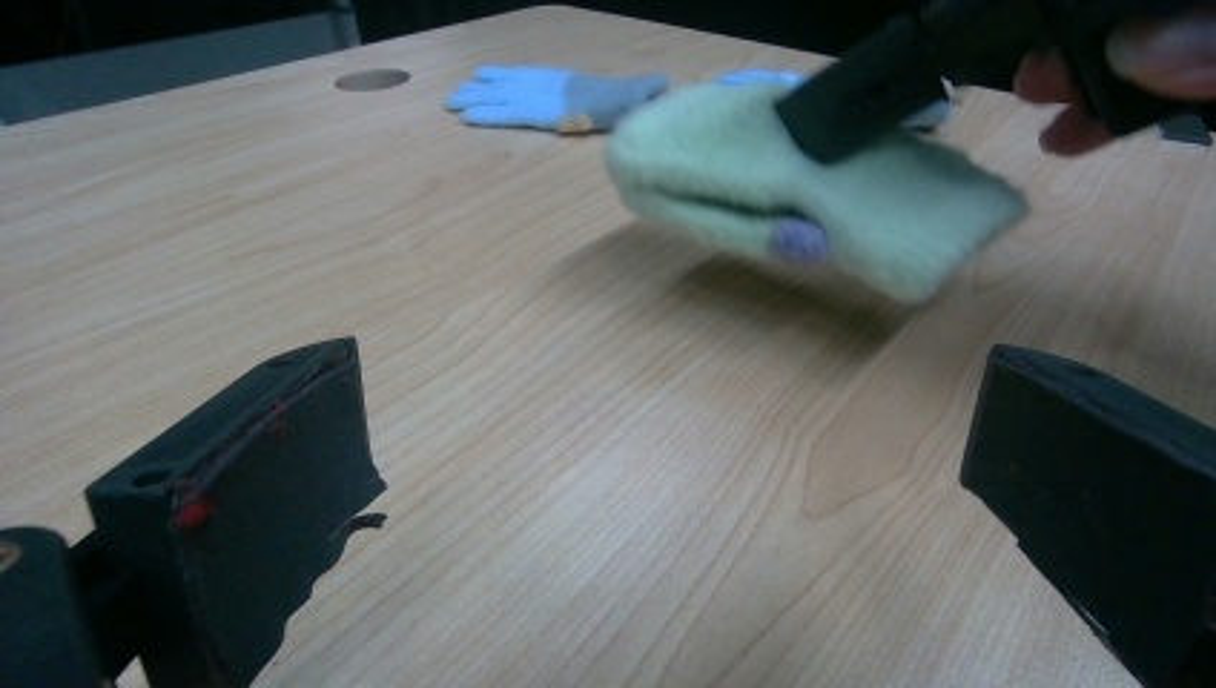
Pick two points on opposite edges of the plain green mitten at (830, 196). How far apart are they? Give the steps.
True size ≈ 10.8 cm
Edges: (622, 121), (976, 249)
Apparent size = √((976 − 622)² + (249 − 121)²) = 376 px
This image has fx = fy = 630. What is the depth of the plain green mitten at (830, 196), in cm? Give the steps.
Depth = focal length × true size / apparent size = 630 × 10.8 / 376 = 18.1 cm
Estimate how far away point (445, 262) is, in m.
0.239
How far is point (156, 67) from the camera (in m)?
1.435
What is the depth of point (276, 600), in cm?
7.3
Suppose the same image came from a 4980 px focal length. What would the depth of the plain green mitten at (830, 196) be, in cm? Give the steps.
Depth = focal length × true size / apparent size = 4980 × 10.8 / 376 = 143.0 cm
